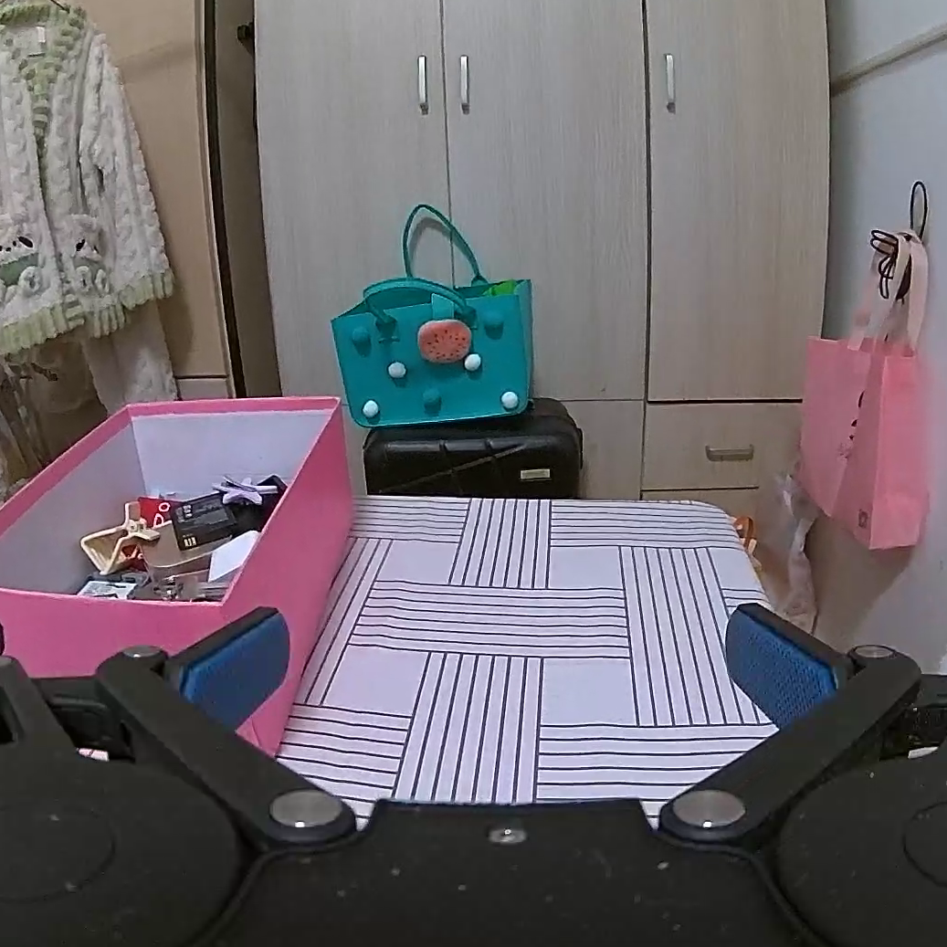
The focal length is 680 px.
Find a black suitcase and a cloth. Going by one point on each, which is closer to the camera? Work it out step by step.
Black suitcase: at (475, 452), depth ≈ 110.0 cm
Cloth: at (543, 631), depth ≈ 44.6 cm
Comparison: 44.6 < 110.0
Closer to the camera: cloth
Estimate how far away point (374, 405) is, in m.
1.12
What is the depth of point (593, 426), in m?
1.32
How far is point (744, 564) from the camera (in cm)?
51.2
